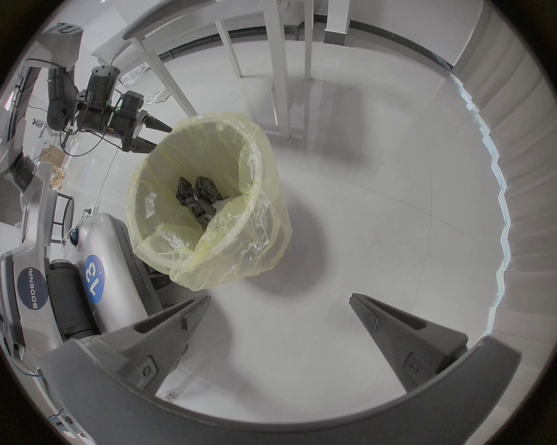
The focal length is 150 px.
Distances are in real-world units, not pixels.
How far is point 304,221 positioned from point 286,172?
151mm

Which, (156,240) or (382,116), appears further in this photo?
(382,116)

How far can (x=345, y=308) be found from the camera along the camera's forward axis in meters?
0.339

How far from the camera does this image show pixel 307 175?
40.8 cm

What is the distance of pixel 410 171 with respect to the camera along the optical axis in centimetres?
37.3

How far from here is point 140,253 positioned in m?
0.152

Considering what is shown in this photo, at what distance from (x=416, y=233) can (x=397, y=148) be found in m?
0.289

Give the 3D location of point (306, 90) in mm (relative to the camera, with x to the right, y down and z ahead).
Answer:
(116, -529, 474)

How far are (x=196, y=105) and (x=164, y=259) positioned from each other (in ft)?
2.453

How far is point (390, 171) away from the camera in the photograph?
38.1 cm

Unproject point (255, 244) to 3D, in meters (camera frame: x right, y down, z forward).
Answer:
(-0.026, 0.025, 0.174)

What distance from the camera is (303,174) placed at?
1.344ft

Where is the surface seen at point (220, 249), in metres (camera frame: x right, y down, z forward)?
(-0.058, 0.026, 0.145)

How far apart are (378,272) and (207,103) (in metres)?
0.905

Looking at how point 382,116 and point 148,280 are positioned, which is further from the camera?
point 382,116

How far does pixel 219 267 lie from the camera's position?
0.535 ft

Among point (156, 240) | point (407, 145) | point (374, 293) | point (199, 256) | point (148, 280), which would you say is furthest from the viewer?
point (407, 145)

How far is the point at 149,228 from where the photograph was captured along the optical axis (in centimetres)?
18.6

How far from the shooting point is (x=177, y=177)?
0.833 ft

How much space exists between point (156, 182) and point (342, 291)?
47.2 cm

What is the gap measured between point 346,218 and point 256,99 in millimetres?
559

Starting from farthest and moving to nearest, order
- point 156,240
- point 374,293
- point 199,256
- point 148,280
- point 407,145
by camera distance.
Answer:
point 407,145, point 374,293, point 148,280, point 156,240, point 199,256
